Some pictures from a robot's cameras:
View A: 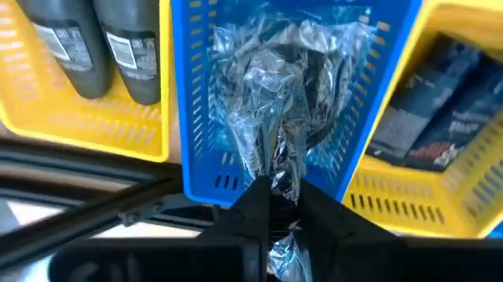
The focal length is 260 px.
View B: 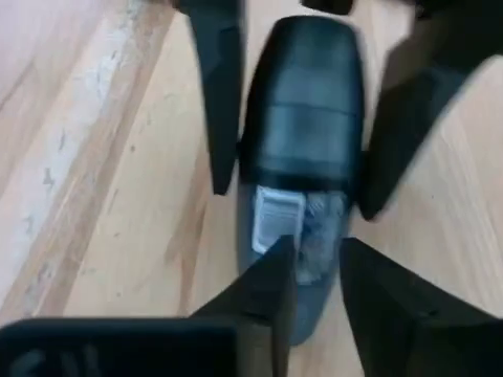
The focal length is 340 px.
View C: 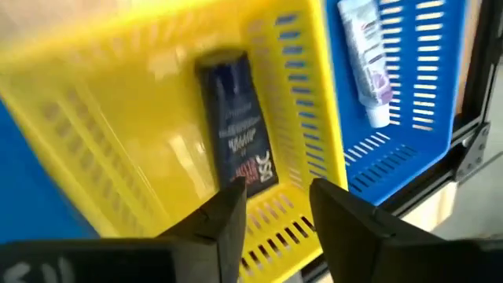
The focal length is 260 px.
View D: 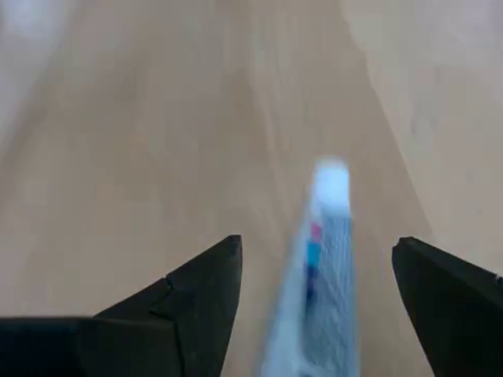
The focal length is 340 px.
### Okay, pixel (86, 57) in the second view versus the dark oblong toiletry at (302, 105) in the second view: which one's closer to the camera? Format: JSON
{"result": "dark oblong toiletry at (302, 105) in the second view"}

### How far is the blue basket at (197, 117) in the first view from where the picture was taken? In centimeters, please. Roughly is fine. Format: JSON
{"result_cm": 17}

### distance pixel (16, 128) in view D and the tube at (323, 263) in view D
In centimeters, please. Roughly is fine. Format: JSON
{"result_cm": 16}

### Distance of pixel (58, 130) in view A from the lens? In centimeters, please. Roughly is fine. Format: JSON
{"result_cm": 17}

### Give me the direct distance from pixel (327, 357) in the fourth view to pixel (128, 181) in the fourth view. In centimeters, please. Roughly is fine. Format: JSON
{"result_cm": 11}

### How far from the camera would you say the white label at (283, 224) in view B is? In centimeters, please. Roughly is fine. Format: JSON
{"result_cm": 11}

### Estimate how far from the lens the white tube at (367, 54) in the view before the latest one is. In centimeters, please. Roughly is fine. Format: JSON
{"result_cm": 18}

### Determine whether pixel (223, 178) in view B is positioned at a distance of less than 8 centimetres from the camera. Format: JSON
{"result": false}

